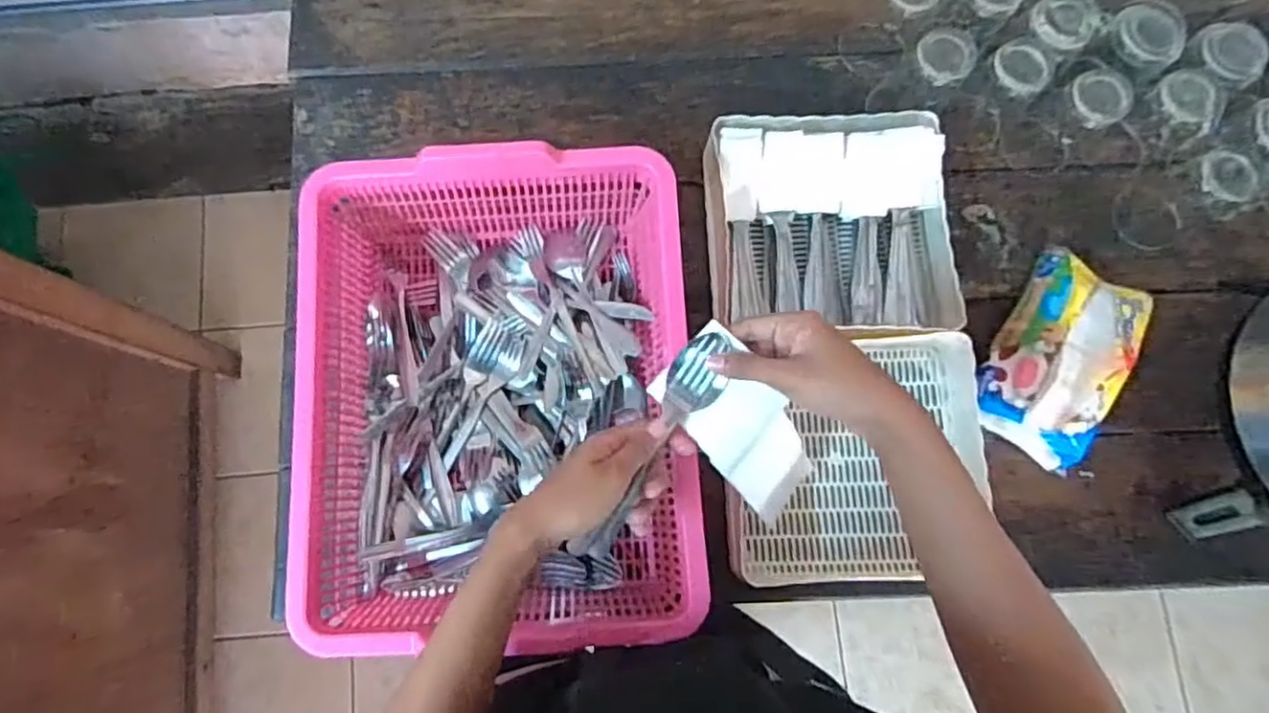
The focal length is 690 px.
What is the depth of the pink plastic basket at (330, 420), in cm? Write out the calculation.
Opposite edges: (508, 141), (511, 651)
Real size: about 44.1 cm
Size in the image = sqrt((511 - 508)^2 + (651 - 141)^2) = 510 px
Distance from the camera = focal length * real size / size in the image = 690 * 44.1 / 510 = 59.7 cm
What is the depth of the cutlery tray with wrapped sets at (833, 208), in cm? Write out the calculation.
Opposite edges: (706, 224), (948, 224)
Real size: about 22.8 cm
Size in the image = 948 - 706 = 242 px
Distance from the camera = focal length * real size / size in the image = 690 * 22.8 / 242 = 65.0 cm
